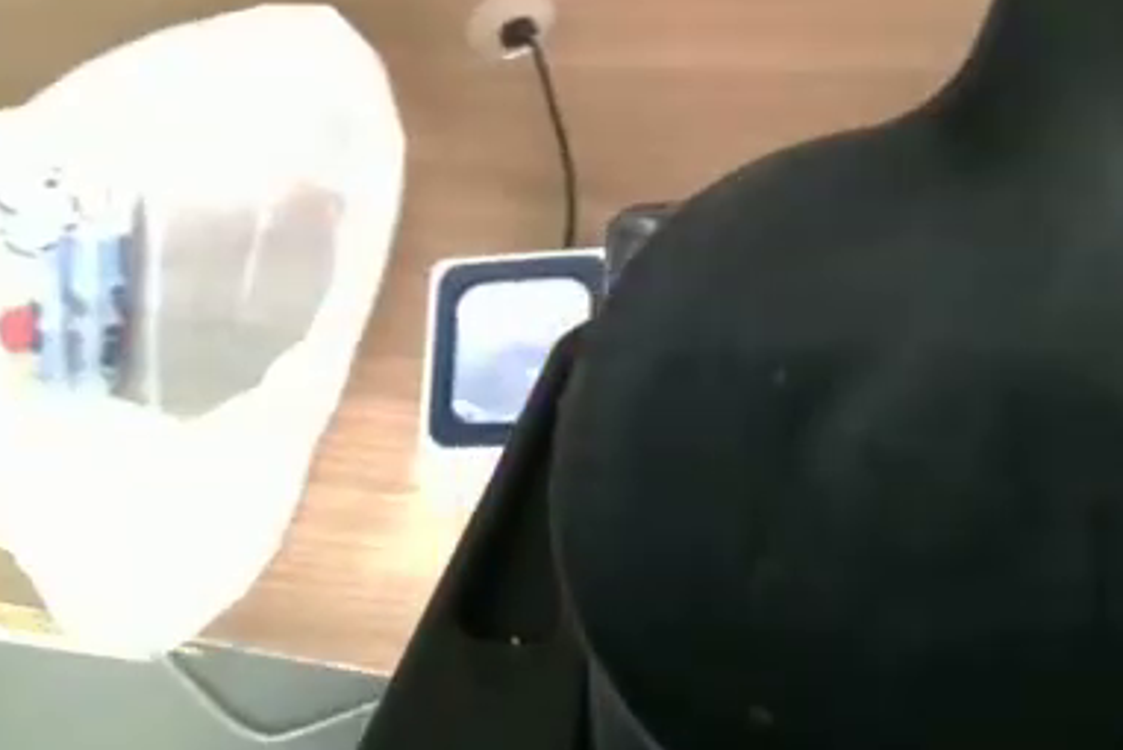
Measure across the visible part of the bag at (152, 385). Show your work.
Real size ≈ 32.7 cm
Opposite edges: (152, 36), (152, 654)
Size in pixels = 654 - 36 = 618 px
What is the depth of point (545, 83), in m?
0.57
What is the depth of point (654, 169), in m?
0.55
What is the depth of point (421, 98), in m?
0.60
